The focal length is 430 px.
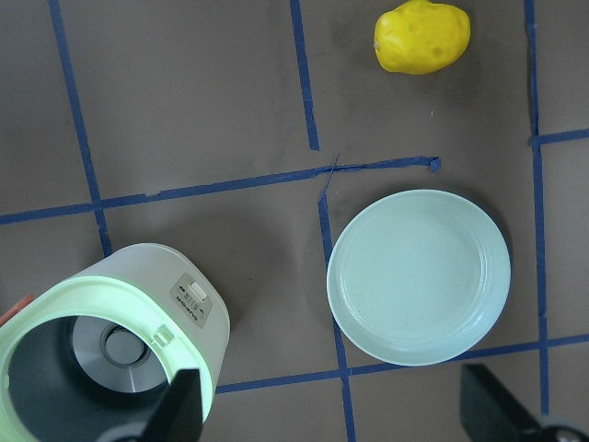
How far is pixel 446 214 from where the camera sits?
1.513 ft

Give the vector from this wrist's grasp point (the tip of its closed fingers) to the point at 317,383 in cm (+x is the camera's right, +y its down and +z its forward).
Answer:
(1.0, 13.9, 35.2)

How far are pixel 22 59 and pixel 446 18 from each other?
1.392 feet

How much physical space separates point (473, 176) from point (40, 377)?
47.8 cm

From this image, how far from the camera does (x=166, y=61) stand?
0.440 metres

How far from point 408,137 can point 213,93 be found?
0.699ft

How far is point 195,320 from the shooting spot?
36.5cm

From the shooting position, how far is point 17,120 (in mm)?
448

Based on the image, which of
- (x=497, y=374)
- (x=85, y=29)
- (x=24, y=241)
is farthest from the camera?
(x=497, y=374)

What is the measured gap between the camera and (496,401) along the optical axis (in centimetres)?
12.0

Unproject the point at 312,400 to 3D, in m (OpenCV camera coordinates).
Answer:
(0.015, 0.221, 0.516)

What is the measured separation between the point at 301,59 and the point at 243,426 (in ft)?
1.425

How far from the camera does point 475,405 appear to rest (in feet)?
0.440

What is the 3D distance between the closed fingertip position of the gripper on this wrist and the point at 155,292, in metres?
0.219

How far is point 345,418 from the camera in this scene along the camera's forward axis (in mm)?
521

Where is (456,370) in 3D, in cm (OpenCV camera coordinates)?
(18.7, 18.3, 51.1)

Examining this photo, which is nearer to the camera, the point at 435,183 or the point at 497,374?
the point at 435,183

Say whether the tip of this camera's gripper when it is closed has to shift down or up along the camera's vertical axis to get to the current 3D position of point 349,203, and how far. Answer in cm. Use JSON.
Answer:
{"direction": "up", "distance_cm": 7.7}

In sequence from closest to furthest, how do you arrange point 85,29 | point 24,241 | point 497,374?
point 85,29
point 24,241
point 497,374

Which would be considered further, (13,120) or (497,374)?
(497,374)

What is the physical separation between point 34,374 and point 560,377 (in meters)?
0.574

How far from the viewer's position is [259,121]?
453 millimetres

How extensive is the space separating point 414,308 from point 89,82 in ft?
1.412

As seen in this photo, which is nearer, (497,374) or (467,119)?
(467,119)

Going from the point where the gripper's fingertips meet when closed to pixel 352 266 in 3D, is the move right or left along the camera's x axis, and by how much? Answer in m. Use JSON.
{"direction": "right", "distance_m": 0.047}

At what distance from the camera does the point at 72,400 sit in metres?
0.414

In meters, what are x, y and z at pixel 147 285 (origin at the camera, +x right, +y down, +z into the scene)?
(-0.121, 0.054, 0.338)
